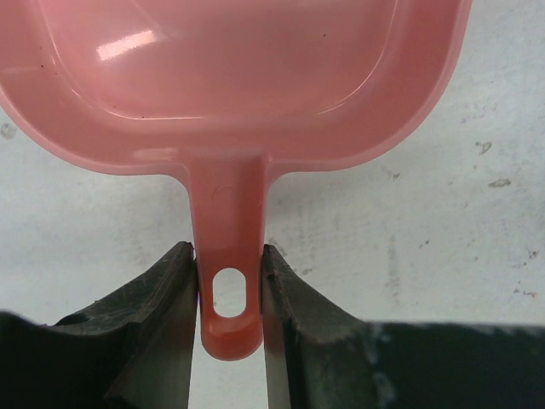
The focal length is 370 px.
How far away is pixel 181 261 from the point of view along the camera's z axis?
115 millimetres

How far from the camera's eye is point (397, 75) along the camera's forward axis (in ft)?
0.426

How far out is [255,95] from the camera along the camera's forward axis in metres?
0.134

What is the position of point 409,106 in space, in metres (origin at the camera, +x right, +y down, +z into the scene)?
(0.043, -0.031, 0.121)

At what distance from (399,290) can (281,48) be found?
6.20 inches

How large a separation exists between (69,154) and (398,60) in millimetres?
112

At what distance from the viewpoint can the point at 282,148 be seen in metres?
0.125

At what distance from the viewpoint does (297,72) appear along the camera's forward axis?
0.133m

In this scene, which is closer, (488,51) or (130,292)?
(130,292)

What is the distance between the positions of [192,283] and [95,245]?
10.1 cm

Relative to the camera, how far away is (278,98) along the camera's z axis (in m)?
0.135

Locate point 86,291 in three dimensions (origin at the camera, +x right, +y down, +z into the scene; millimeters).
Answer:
(-106, 50, 200)

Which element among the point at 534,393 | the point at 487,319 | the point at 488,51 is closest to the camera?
the point at 534,393

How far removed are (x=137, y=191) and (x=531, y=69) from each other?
0.194m

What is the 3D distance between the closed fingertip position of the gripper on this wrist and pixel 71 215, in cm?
9.2

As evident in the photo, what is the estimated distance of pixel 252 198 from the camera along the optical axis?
122 mm

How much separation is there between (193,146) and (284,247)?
98 millimetres

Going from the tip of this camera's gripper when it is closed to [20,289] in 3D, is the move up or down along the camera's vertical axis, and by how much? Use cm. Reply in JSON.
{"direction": "down", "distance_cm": 2.9}

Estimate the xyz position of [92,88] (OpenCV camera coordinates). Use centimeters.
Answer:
(-6.3, -4.1, 12.4)

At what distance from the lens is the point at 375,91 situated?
5.31 inches

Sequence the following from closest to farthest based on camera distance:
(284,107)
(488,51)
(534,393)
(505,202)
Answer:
(534,393) < (284,107) < (488,51) < (505,202)

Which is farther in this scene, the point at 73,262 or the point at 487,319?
the point at 487,319

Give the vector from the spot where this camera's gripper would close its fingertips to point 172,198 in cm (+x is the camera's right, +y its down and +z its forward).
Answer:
(-3.3, -2.2, 3.5)

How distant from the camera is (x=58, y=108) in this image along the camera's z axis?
0.376ft

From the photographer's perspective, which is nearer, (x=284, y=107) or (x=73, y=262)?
(x=284, y=107)

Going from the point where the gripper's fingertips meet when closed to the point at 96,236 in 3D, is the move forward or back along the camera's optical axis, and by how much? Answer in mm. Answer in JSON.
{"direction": "forward", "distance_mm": 39}
